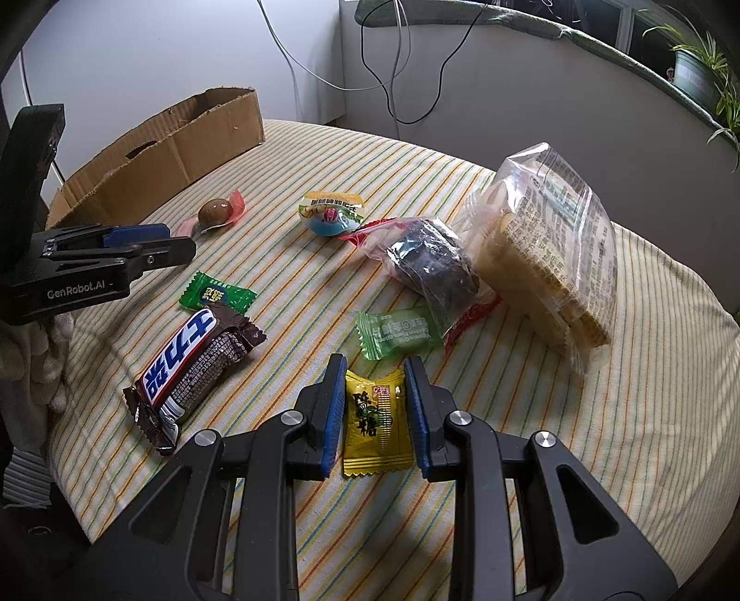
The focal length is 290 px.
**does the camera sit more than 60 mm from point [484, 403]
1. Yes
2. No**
1

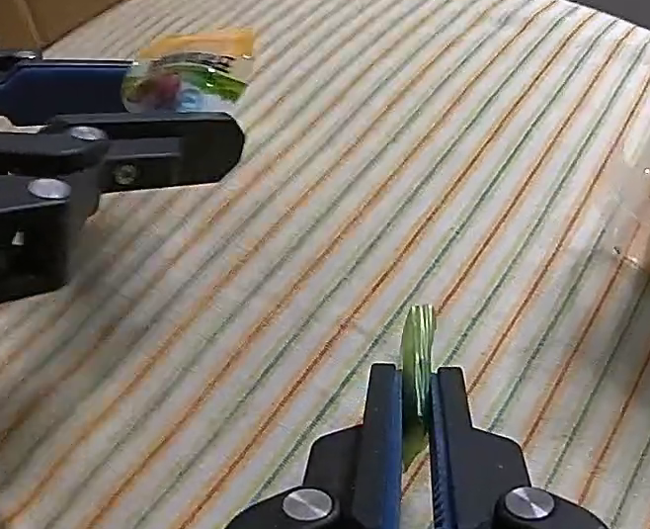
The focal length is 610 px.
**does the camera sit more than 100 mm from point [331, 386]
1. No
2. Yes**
2

